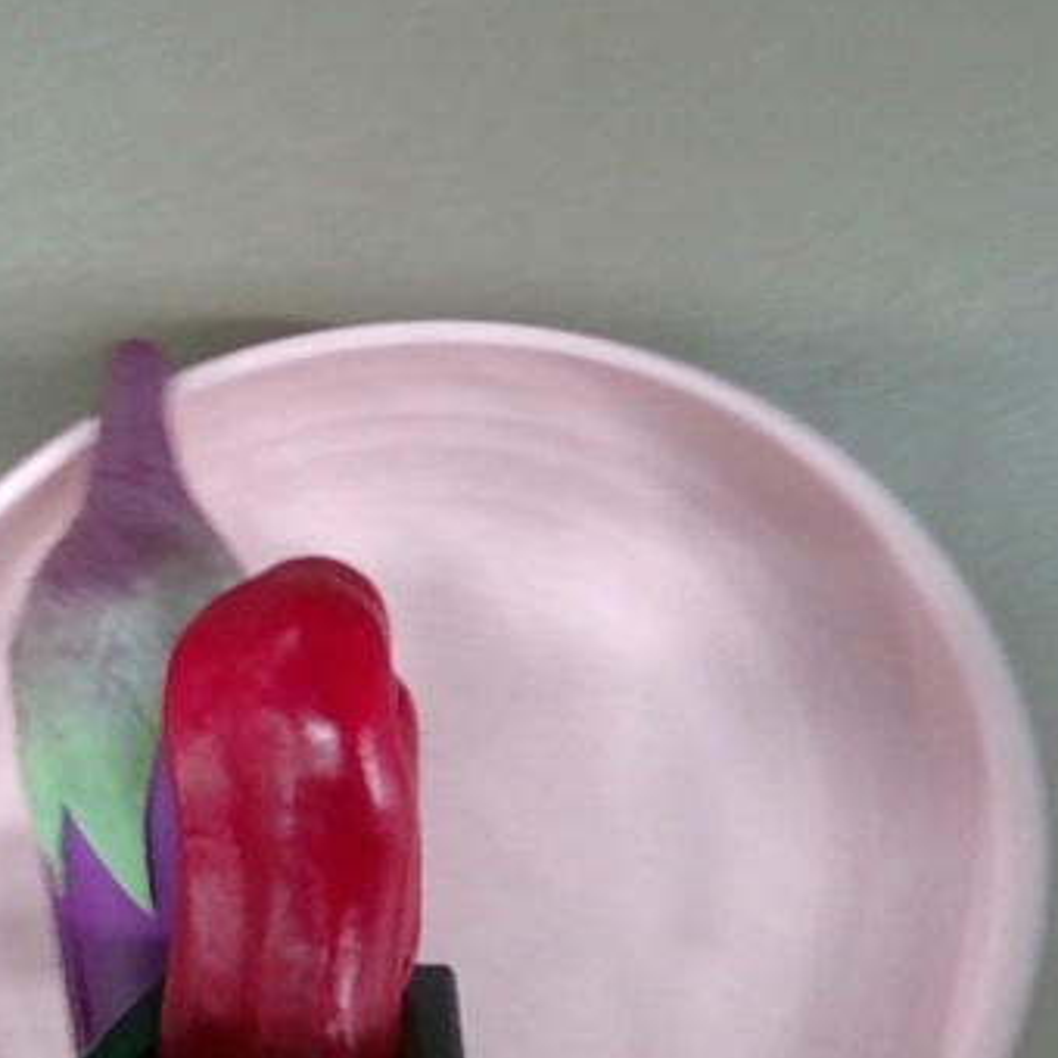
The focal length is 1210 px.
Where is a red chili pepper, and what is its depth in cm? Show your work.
Location: (287, 735)
Endpoints: (168, 954), (411, 966)
Apparent span = √((411 - 168)² + (966 - 954)²) = 243 px
Physical span ≈ 2.5 cm
Distance = focal length × physical span / apparent span = 1210 × 2.5 / 243 = 12.4 cm
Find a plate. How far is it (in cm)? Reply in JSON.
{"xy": [739, 826], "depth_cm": 21.4}
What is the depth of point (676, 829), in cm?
21.5
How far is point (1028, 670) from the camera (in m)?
0.23
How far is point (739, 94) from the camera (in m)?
0.20
